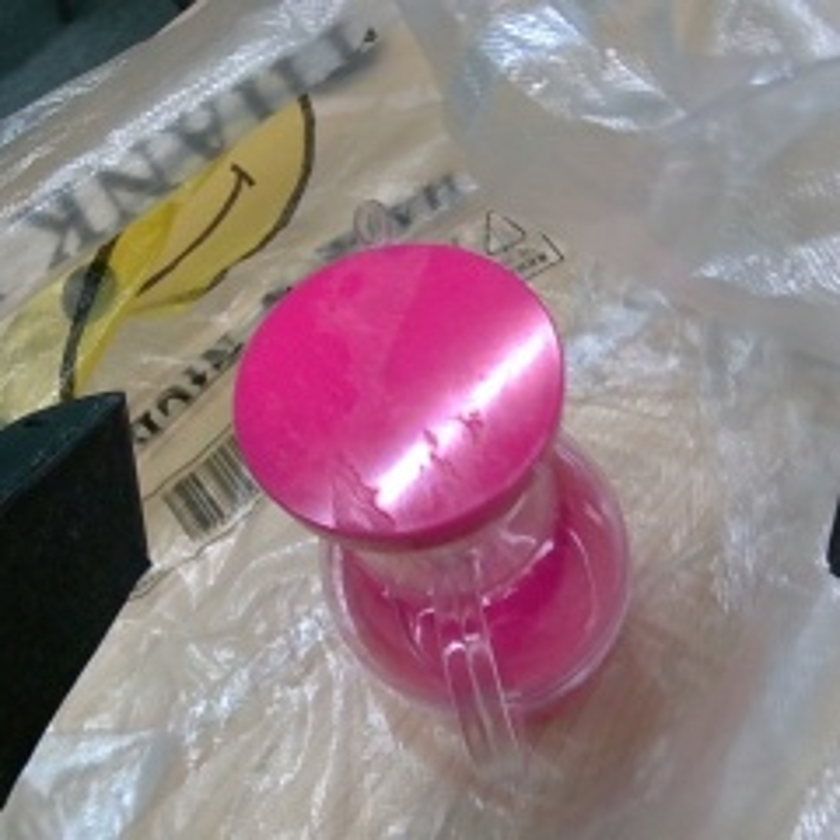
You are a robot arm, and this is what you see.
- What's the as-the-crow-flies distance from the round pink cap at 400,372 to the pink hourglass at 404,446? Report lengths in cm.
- 1.0 cm.
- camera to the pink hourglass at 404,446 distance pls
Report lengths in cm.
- 9.2 cm.
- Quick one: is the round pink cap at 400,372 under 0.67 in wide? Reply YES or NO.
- NO.
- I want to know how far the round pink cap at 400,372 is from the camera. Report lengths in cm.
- 9.7 cm.
